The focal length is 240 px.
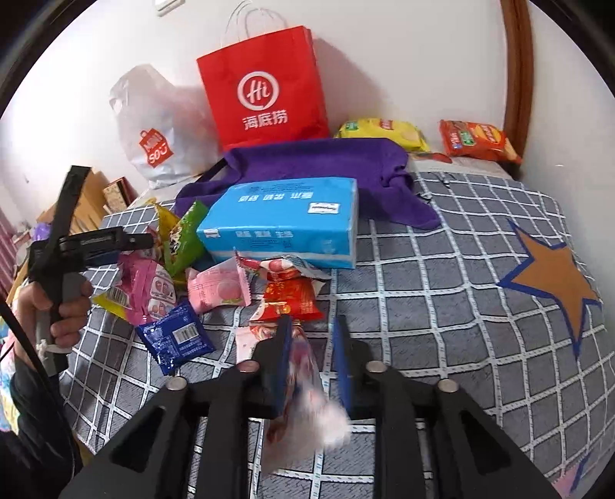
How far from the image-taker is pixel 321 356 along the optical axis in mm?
169

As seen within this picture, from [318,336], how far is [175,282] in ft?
0.53

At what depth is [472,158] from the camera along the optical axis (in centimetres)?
38.3

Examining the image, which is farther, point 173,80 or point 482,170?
point 173,80

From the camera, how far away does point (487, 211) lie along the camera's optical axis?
9.93 inches

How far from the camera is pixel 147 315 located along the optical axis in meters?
0.18

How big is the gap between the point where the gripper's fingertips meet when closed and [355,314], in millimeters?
72

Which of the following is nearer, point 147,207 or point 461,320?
point 461,320

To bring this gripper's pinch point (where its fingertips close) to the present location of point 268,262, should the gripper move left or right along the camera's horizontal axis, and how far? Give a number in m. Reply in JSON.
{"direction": "left", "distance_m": 0.036}

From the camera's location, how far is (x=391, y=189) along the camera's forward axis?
24.7cm

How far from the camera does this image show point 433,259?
214 millimetres

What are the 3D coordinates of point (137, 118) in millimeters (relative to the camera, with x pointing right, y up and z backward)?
(-383, 316, -341)

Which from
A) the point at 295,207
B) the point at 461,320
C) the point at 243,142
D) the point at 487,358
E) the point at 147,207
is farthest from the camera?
the point at 243,142

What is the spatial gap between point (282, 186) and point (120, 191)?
0.86 m

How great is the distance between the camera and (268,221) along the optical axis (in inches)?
8.11

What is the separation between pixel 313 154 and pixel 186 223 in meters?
0.29

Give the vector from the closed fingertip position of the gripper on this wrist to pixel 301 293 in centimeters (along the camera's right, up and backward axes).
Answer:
(-1.0, 1.2, -5.5)

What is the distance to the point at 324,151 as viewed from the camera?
0.41m

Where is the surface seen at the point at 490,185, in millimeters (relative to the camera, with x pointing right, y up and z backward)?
(289, 124, -290)

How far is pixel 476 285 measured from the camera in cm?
18.3

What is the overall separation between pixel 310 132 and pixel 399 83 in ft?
0.80

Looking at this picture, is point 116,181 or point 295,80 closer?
point 295,80

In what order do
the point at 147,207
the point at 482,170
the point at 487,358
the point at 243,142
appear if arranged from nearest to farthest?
the point at 487,358
the point at 482,170
the point at 147,207
the point at 243,142

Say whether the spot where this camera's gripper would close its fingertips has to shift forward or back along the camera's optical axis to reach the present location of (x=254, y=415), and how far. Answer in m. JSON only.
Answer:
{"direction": "back", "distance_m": 0.064}

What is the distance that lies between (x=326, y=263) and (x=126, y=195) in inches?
36.73

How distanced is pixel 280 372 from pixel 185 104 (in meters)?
0.58

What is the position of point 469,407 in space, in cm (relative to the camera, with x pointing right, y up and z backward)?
(4.8, -4.4, -5.0)
